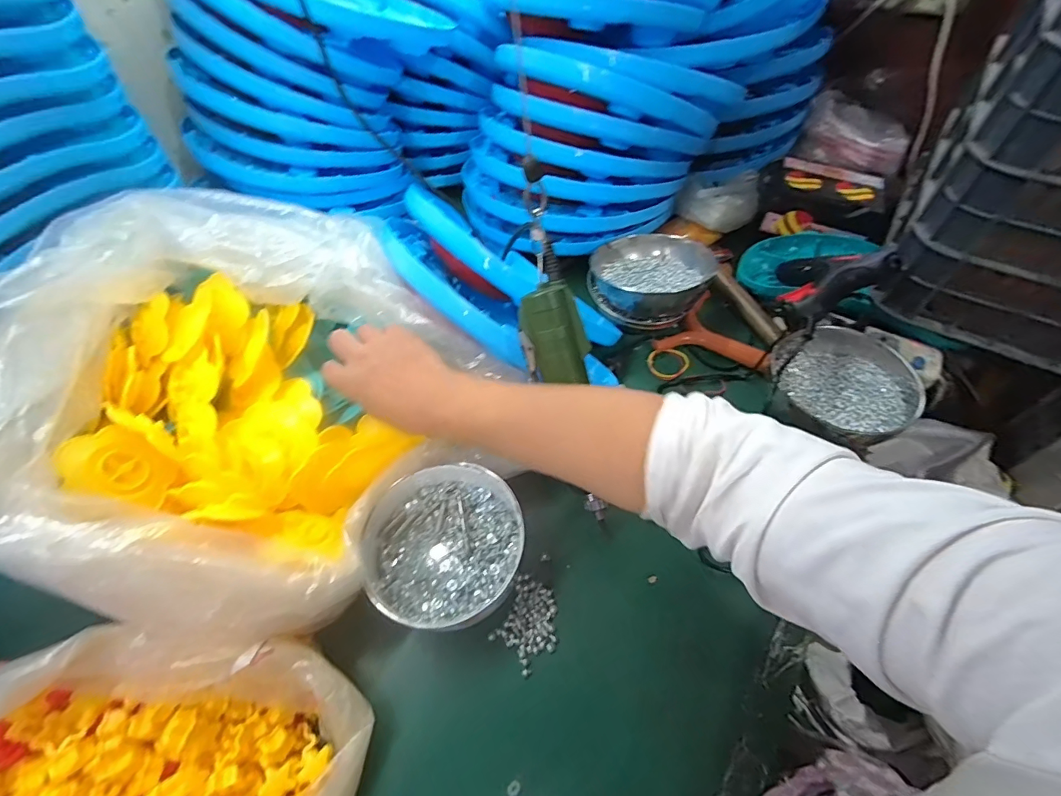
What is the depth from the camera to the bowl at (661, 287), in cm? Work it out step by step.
Opposite edges: (586, 278), (715, 278)
Physical span across the line of sight ≈ 17.1 cm
Span in the image = 715 − 586 = 129 px
Focal length ≈ 460 px
Distance = focal length × physical span / span in the image = 460 × 17.1 / 129 = 61.0 cm
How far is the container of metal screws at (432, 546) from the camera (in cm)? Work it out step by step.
Opposite edges: (443, 464), (441, 630)
Physical span across the line of sight ≈ 15.6 cm
Span in the image = √((443 − 441)² + (630 − 464)²) = 166 px
Distance = focal length × physical span / span in the image = 460 × 15.6 / 166 = 43.2 cm
